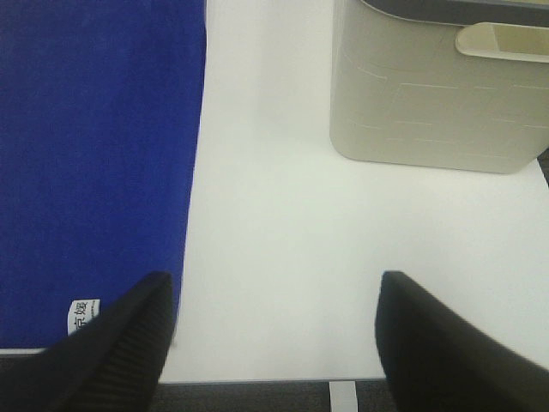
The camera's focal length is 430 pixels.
The up/down move of the end effector in its own frame that lines it up with the small white tag at <84, 309> is 15.3 centimetres down.
The small white tag at <84, 309> lies ahead of the gripper tips, along the gripper axis, by 21.0 centimetres.
The off-center distance of the small white tag at <84, 309> from the gripper centerline is 15.7 centimetres left.
